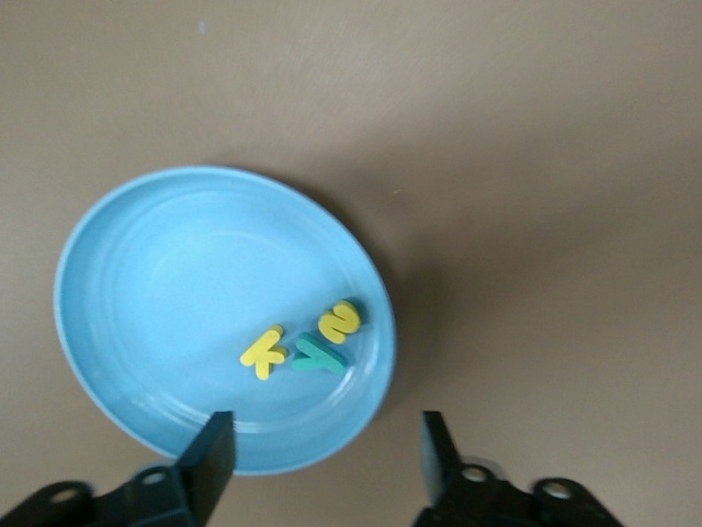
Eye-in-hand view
From the fingertips, the distance to the blue plate at (x=177, y=273) comes to 14.0 cm.
